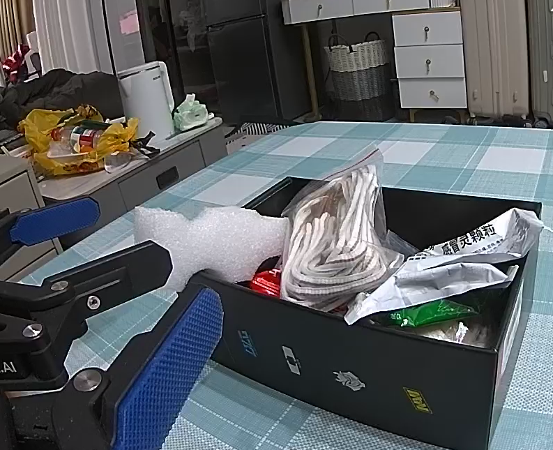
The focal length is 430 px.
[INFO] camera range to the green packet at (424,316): 16.5 centimeters
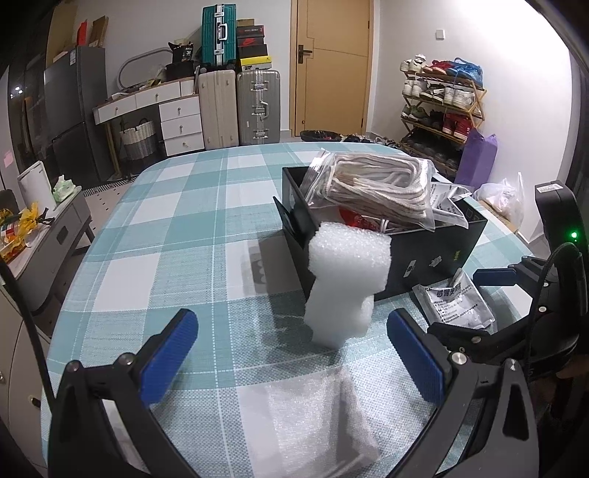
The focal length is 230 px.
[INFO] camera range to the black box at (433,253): 15.7 centimeters
